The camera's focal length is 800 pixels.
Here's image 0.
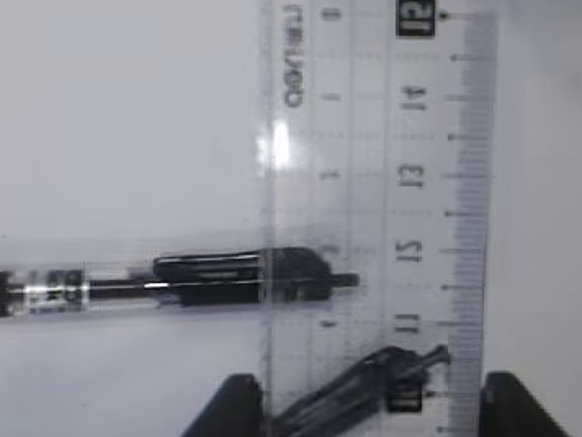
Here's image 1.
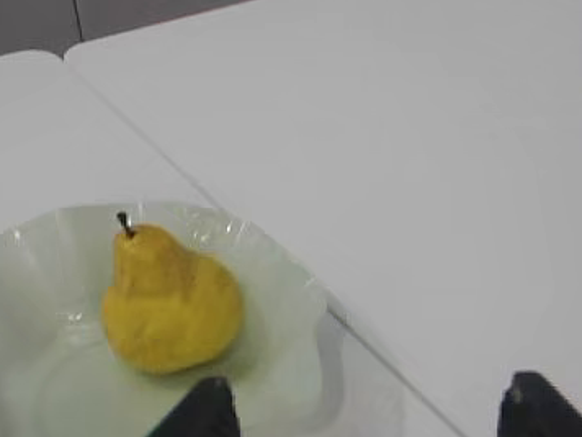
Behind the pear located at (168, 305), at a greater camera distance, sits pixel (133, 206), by 2.7 in.
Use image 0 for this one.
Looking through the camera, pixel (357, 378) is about 4.4 in away.
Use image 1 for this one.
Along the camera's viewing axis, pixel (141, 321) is 16.9 in out.
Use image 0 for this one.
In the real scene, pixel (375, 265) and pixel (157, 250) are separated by 5.1 in, point to point.
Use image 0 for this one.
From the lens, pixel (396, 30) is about 4.1 in away.
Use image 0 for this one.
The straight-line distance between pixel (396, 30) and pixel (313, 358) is 1.8 in.
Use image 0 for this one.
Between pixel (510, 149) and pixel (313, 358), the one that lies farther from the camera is pixel (510, 149).
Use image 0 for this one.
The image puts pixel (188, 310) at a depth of 9.1 in.
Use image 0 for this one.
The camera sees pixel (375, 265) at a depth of 4.3 in.
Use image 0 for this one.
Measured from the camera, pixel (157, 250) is 9.0 in away.
